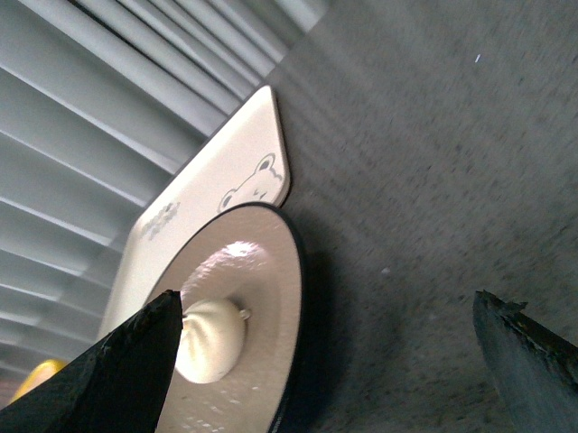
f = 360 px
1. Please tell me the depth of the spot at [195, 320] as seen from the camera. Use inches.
9.4 in
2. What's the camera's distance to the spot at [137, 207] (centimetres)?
75.4 cm
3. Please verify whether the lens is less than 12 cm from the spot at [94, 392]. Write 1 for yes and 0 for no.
1
